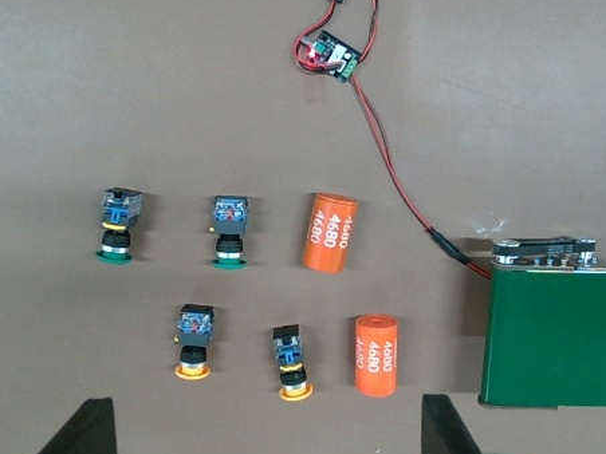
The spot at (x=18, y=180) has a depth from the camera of 567mm.
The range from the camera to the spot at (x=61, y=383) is 613mm.
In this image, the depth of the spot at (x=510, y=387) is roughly 554mm.
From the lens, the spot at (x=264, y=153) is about 570mm away.
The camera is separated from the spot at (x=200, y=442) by 633mm.
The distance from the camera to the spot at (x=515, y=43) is 551mm.
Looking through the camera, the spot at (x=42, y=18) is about 534mm away.
